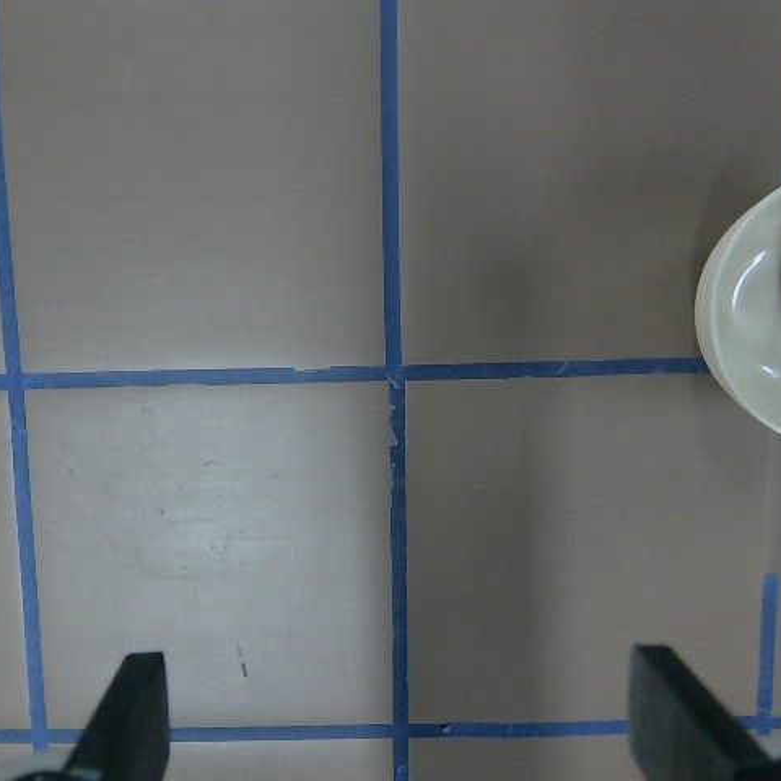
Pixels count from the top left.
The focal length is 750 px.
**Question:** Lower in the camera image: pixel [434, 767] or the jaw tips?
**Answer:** pixel [434, 767]

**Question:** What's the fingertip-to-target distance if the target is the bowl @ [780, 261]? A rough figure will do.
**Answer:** approximately 42 cm

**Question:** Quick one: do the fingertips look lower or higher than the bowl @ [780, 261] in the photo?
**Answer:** lower

